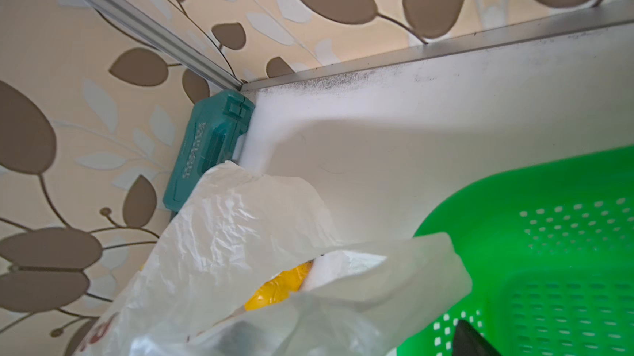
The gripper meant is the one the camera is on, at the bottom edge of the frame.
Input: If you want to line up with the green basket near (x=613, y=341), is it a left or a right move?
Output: right
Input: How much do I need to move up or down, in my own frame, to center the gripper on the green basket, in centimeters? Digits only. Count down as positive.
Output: 5.3
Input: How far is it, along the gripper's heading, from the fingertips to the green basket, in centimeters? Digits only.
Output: 3.6
